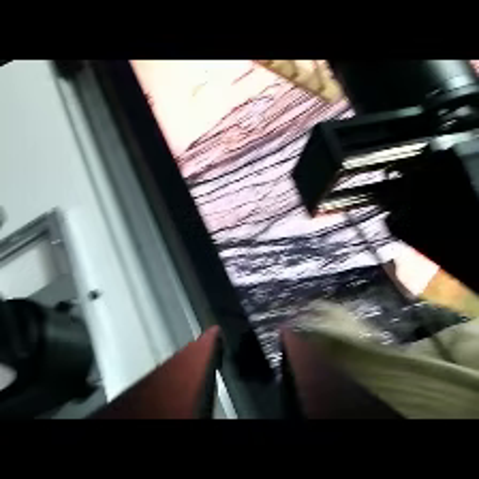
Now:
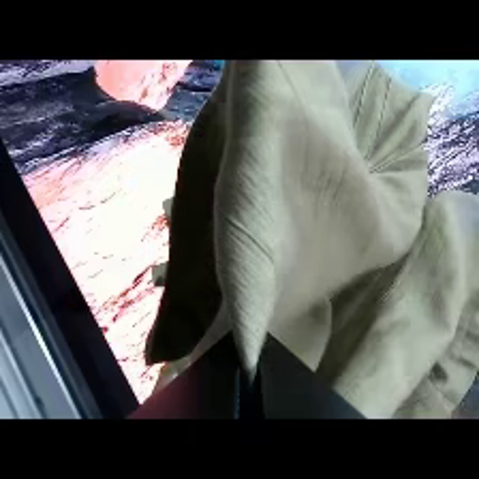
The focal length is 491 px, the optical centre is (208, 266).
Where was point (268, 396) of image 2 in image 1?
on the gripper
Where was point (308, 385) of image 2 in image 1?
on the gripper
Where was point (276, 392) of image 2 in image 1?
on the gripper
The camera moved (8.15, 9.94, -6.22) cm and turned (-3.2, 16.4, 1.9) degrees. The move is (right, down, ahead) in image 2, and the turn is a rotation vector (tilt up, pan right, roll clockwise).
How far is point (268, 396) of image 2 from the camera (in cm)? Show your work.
Same point in image 1: it moves with the camera, so can't triangulate
Depth ~ 11.5 cm
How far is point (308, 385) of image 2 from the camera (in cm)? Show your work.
Same point in image 1: it moves with the camera, so can't triangulate
Depth ~ 11.9 cm
